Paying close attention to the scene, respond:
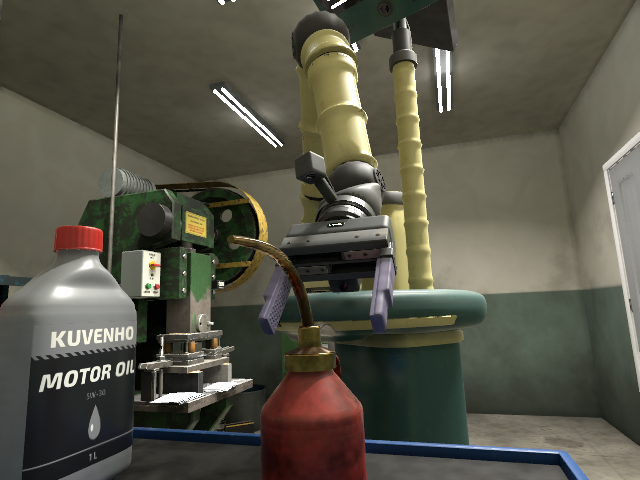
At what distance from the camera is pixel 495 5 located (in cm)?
251.4

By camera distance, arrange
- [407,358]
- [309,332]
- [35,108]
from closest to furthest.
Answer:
1. [309,332]
2. [407,358]
3. [35,108]

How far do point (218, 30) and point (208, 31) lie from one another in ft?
0.217

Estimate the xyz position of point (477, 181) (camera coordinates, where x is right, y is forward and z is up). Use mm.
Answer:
(1734, 4512, 644)

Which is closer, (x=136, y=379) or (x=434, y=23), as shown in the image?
(x=434, y=23)

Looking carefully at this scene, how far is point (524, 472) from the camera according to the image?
1.136 feet

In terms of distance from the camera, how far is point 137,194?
2249 millimetres

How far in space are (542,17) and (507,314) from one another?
9.050ft

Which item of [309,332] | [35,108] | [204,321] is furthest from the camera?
[35,108]

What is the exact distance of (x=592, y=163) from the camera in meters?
3.487

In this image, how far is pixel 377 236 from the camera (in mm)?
393

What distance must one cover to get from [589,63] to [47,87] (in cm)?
421.9

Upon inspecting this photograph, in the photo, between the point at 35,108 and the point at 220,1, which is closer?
the point at 220,1

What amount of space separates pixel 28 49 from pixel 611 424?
17.855 ft

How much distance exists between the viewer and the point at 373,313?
0.328 metres

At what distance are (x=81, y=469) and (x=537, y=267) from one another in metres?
4.570

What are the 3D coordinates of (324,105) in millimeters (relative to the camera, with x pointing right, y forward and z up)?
(6, 562, 184)

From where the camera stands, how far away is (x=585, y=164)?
365.6 cm

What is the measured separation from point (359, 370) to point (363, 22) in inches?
28.75

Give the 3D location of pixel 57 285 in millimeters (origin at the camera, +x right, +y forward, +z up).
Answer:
(-218, 341, -38)

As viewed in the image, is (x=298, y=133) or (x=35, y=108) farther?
(x=298, y=133)

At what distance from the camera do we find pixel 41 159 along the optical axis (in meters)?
3.421

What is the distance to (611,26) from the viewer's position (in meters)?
2.752
